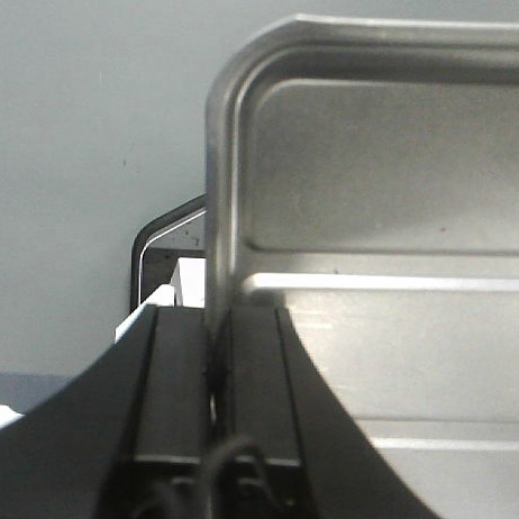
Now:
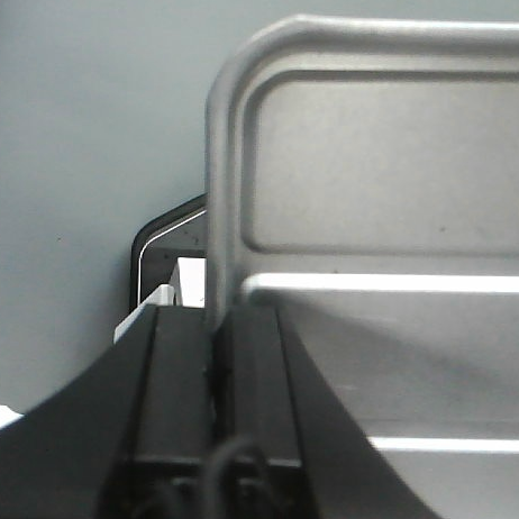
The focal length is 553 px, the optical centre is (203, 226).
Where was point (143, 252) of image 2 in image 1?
[143, 252]
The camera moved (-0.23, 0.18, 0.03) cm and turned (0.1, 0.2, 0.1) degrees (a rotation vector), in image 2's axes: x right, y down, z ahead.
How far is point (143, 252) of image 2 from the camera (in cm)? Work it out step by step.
Match in image 1: (143, 252)
Lens distortion: small
With the camera's turn undone = (143, 252) rotated by (-0.1, -0.2, -0.1) degrees = (141, 253)
Shift in x = 141 - 143 = -2 px, too small to triangulate
Depth by eye ≈ 87.0 cm
